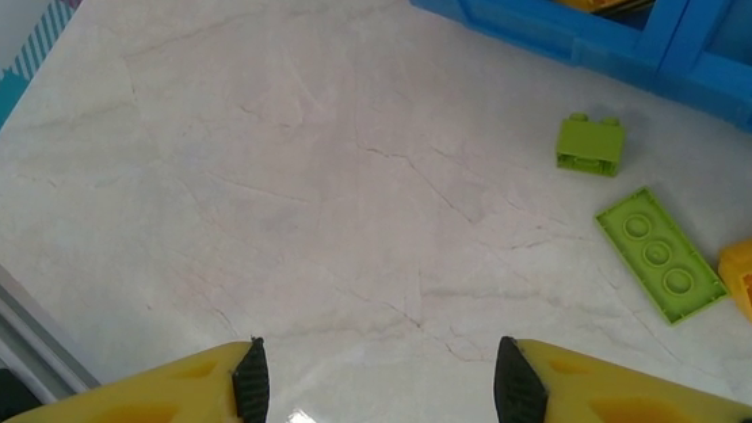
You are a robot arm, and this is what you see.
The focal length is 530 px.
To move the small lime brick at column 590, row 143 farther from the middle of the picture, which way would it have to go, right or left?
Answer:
Right
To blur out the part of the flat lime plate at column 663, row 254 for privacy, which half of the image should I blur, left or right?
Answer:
Right
